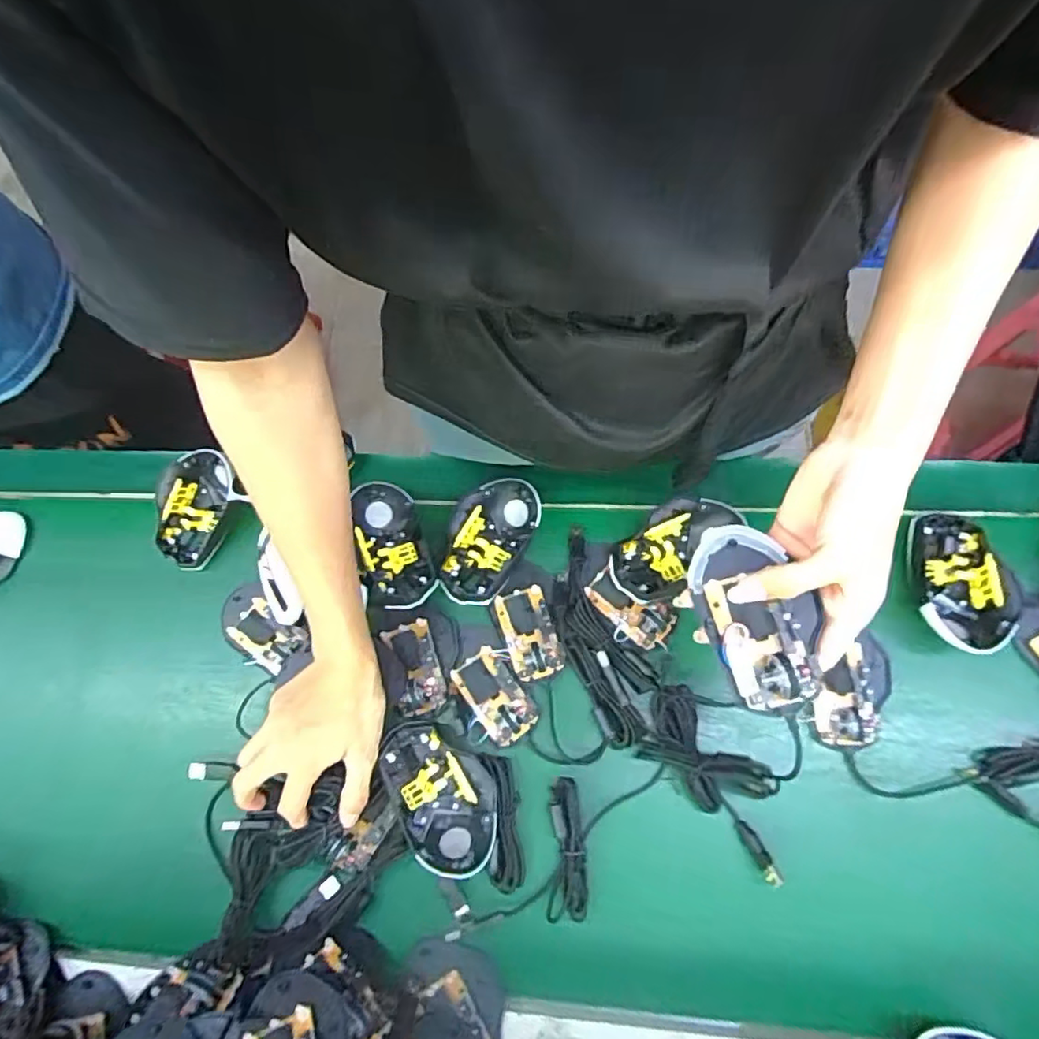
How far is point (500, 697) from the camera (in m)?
0.52
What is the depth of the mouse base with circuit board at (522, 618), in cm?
54.2
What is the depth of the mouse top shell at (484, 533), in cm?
56.0
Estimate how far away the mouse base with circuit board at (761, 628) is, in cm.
36.7
